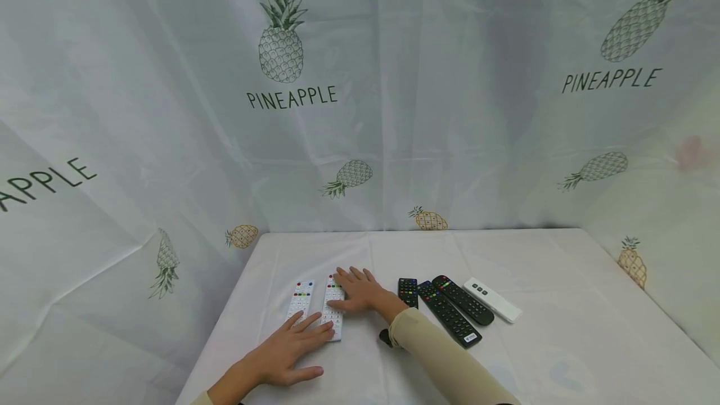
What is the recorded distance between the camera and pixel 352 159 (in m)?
0.636

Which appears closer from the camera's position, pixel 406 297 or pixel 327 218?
pixel 406 297

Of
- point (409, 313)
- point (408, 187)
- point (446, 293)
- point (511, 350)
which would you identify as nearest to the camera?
point (409, 313)

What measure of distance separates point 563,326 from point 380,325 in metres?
0.387

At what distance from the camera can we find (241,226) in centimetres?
78.4

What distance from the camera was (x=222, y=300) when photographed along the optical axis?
698 mm

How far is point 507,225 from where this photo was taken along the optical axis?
30.78 inches

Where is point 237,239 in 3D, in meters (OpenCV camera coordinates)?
(-0.366, 0.125, 0.771)

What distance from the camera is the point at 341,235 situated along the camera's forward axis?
32.58 inches

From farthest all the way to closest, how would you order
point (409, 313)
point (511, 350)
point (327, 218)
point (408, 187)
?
1. point (327, 218)
2. point (408, 187)
3. point (511, 350)
4. point (409, 313)

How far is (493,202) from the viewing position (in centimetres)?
71.0

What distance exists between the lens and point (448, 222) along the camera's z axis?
2.541 feet

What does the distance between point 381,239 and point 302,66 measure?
53.8cm

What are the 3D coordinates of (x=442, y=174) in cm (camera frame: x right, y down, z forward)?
(21.0, -8.0, 65.0)

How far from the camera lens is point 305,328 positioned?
1.678 feet

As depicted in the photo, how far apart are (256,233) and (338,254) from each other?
29.4cm

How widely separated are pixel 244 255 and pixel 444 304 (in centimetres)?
60.2

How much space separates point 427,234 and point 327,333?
42.3cm

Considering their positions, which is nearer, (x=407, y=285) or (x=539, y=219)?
(x=407, y=285)

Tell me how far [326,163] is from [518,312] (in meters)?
0.571

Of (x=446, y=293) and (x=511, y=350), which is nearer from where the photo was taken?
(x=511, y=350)

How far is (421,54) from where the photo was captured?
0.454 m

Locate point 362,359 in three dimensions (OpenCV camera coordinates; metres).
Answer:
(0.006, 0.353, 0.519)
